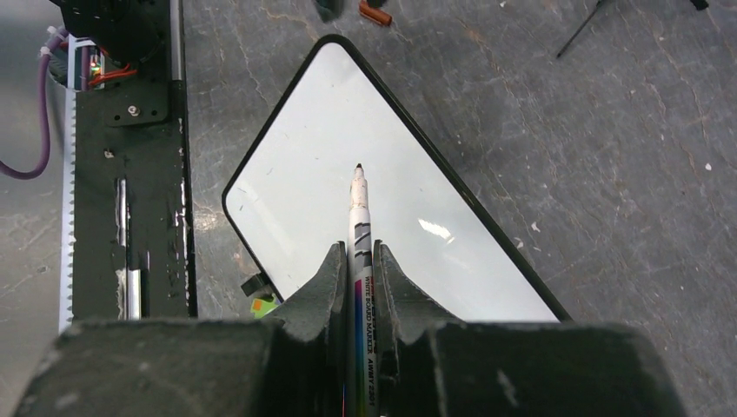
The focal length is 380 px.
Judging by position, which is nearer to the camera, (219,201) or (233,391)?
(233,391)

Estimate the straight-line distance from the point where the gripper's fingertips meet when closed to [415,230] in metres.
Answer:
0.107

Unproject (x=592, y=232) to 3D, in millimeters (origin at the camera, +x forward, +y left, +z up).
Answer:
(384, -232, -23)

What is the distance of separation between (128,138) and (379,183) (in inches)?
12.23

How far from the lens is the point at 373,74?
243 mm

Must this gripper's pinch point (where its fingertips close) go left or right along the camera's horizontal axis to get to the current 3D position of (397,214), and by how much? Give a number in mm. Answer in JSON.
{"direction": "right", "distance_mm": 22}

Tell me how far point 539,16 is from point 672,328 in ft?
1.195

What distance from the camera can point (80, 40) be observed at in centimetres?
43.4

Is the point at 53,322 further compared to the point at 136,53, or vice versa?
the point at 136,53

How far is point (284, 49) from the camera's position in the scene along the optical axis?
0.430 m

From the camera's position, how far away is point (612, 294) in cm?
37.2

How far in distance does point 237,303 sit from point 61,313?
0.570 feet

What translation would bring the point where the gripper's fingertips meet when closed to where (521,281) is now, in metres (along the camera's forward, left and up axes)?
(0.069, -0.092, -0.025)

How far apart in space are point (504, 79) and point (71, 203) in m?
0.486

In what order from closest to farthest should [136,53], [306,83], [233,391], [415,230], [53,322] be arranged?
[233,391]
[415,230]
[306,83]
[53,322]
[136,53]

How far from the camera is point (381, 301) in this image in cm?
9.1

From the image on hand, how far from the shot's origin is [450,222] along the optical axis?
0.767 ft

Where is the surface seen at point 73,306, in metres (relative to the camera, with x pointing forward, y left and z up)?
(0.368, 0.290, -0.095)

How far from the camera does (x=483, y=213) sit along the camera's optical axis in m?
0.221

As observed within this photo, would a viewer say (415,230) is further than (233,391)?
Yes

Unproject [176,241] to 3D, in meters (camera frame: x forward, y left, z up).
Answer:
(0.384, 0.195, -0.032)

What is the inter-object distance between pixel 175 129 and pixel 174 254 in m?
0.137

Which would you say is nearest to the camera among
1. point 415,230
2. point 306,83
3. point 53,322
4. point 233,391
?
point 233,391

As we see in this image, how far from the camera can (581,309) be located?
1.210ft

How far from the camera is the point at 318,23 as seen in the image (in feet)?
1.435

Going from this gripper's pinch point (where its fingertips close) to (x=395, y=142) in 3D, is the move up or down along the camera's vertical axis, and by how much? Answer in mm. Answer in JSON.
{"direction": "up", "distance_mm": 60}

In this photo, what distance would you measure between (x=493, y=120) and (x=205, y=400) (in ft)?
1.395
